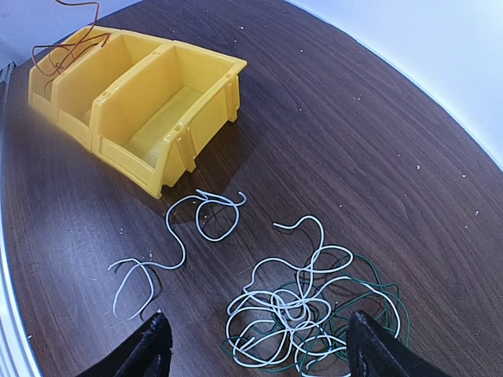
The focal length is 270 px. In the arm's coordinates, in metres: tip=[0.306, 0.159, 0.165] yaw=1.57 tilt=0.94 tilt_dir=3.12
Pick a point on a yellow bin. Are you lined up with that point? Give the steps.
Yellow bin: pixel (144, 100)
Spot straight below the gripper: (255, 328)
Error right in the picture ≈ -0.141 m
Error up in the picture ≈ 0.258 m
Picture right, in the arm's axes = (cos(yaw), sin(yaw)) = (cos(1.57), sin(1.57)) = (0.001, 1.000)
Picture up, in the arm's axes = (-sin(yaw), cos(yaw)) = (-1.000, 0.001)
Move = error right × picture right + error up × picture up = -0.141 × (0.001, 1.000) + 0.258 × (-1.000, 0.001) = (-0.258, -0.141) m
Goal = tip + move = (0.306, 0.159) + (-0.258, -0.141) = (0.048, 0.018) m
Length of the move = √((-0.258)² + (-0.141)²) = 0.294 m
Lined up (within 0.02 m)? 0.294 ≥ 0.02, so no
